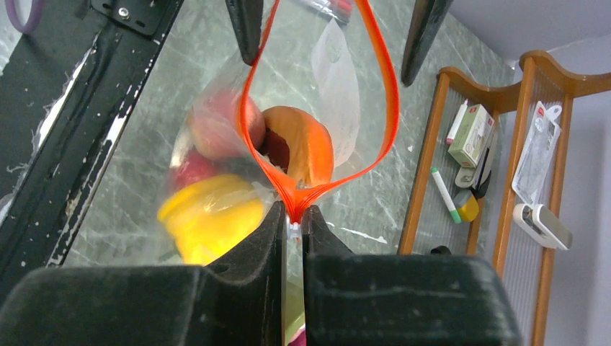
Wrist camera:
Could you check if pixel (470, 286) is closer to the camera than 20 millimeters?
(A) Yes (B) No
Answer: (B)
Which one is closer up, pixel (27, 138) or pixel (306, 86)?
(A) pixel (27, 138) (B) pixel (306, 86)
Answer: (A)
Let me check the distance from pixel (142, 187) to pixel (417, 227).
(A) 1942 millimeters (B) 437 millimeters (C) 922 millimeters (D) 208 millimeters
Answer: (B)
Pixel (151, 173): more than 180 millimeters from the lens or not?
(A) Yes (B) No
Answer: (A)
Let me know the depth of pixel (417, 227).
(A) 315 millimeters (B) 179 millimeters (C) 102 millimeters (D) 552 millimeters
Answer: (D)
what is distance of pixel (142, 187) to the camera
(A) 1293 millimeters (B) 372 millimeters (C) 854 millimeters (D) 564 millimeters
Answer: (B)
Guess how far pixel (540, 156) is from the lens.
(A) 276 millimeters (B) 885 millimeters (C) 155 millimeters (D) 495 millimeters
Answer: (D)
